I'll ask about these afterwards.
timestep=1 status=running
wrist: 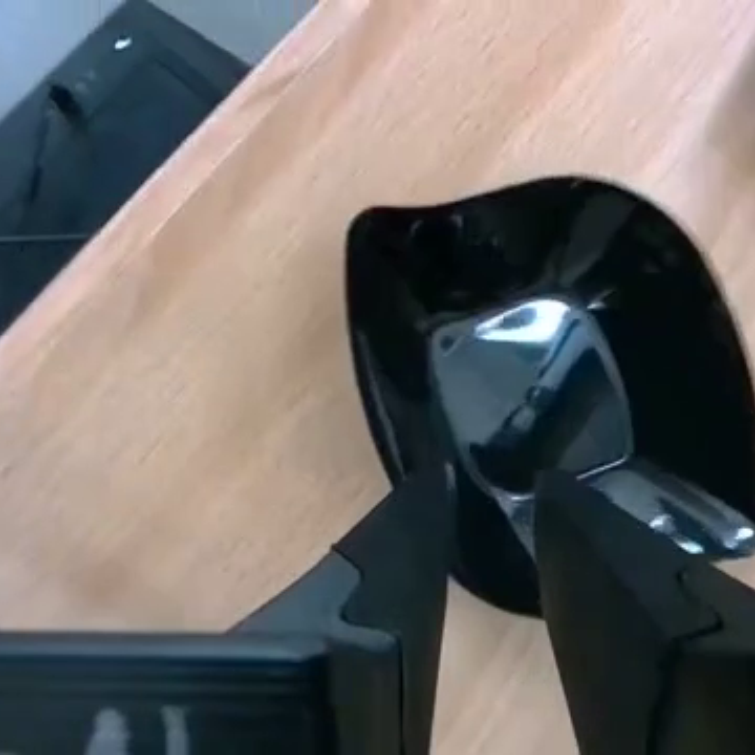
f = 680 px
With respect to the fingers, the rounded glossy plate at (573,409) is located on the right.
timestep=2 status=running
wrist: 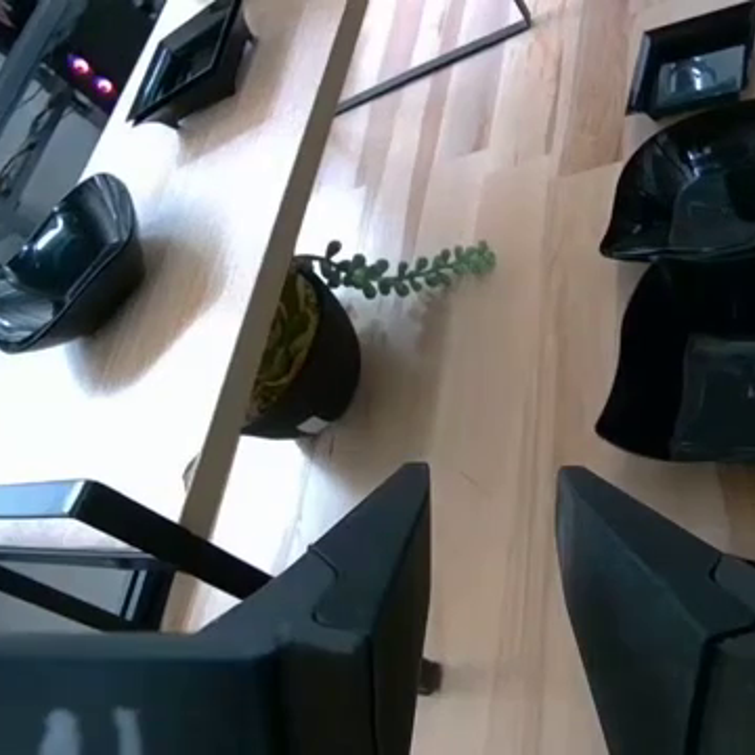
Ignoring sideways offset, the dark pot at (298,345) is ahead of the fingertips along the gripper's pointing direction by 24.6 cm.
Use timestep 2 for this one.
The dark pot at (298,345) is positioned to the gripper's left.
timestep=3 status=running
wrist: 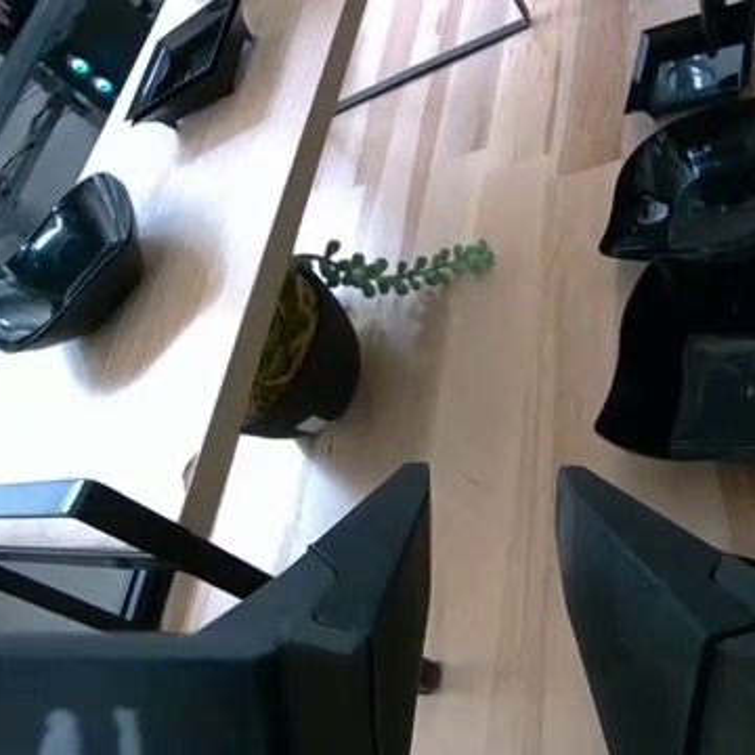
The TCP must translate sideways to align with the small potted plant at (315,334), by 7.9 cm left.
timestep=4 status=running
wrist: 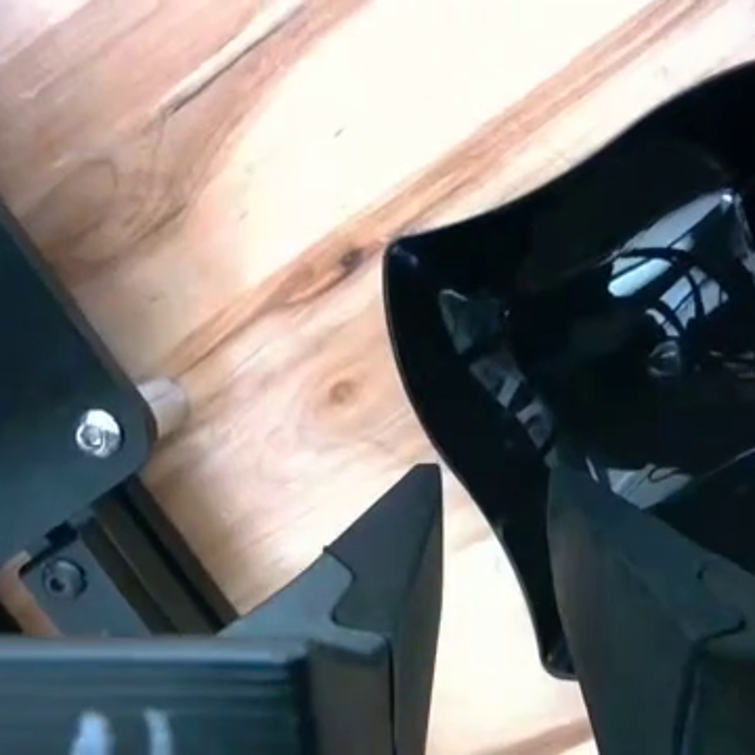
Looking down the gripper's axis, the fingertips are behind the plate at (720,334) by 3.7 cm.
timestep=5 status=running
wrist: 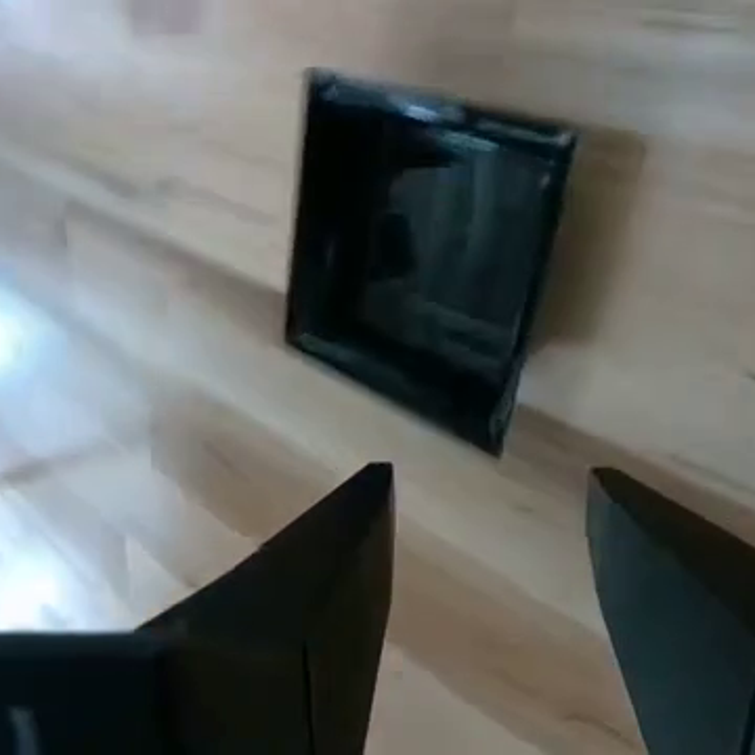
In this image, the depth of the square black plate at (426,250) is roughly 14.7 cm.
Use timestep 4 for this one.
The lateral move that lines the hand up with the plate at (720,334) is 4.7 cm right.
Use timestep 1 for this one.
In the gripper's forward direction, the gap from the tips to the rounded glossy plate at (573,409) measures 3.5 cm.
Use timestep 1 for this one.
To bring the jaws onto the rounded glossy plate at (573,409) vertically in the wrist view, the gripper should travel 0.2 cm up.
